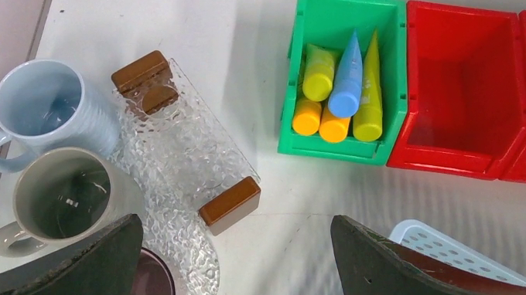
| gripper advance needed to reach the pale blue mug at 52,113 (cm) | 23.7 |
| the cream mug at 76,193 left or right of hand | left |
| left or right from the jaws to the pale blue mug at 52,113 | left |
